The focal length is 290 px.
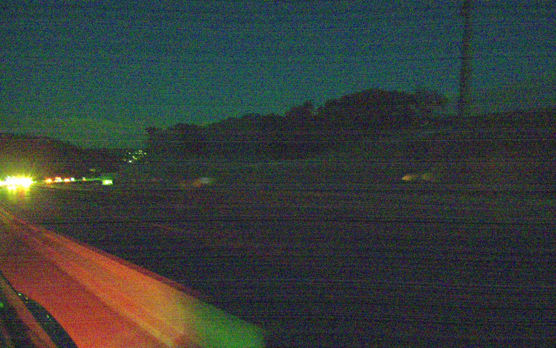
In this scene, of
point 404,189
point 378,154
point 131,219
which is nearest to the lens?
point 131,219

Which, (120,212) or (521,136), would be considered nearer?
(120,212)

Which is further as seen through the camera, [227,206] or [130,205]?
[130,205]

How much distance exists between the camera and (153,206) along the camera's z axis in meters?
15.7

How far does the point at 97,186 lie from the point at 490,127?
260 feet

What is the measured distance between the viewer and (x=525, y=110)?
258ft

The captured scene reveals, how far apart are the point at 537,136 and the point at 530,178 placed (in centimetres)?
1604

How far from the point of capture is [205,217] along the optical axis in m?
11.1

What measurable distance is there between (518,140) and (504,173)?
45.1 feet

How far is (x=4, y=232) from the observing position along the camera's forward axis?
819 cm

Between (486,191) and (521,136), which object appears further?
(521,136)

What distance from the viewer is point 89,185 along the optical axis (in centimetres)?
2827

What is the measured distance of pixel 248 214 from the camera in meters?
11.6

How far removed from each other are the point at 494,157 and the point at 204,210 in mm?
67246

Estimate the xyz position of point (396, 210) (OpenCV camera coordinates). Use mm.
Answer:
(3392, 1012, 7991)

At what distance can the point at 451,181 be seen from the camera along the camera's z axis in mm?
56867

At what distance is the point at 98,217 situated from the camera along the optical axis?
11.3 metres

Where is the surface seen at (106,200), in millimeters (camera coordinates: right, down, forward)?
(-12059, 1951, 20825)

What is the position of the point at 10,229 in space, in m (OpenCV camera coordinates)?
(-7.41, 1.55, 8.13)

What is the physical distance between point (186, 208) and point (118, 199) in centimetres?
936

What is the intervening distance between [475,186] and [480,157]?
11.8m

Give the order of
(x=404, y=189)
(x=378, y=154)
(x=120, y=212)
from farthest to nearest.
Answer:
(x=378, y=154)
(x=404, y=189)
(x=120, y=212)

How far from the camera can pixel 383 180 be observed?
6608 centimetres
